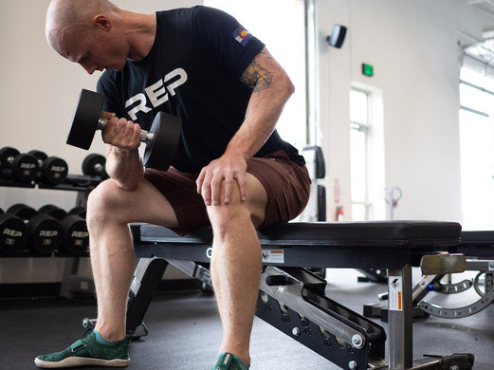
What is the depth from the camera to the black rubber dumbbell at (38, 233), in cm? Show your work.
Edge pixels: (7, 210), (57, 251)
True size parallel to the image plane ≈ 34.1 cm
Size in the image = √((57 - 7)² + (251 - 210)²) = 65 px
Focal length ≈ 690 px
Distance = focal length × true size / size in the image = 690 × 34.1 / 65 = 362.0 cm
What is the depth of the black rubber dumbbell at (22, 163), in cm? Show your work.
Edge pixels: (1, 155), (46, 155)
True size parallel to the image plane ≈ 24.5 cm
Size in the image = 46 - 1 = 45 px
Distance = focal length × true size / size in the image = 690 × 24.5 / 45 = 375.7 cm
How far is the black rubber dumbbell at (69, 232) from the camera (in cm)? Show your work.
Edge pixels: (80, 205), (80, 257)
True size parallel to the image plane ≈ 27.9 cm
Size in the image = 257 - 205 = 52 px
Distance = focal length × true size / size in the image = 690 × 27.9 / 52 = 370.2 cm
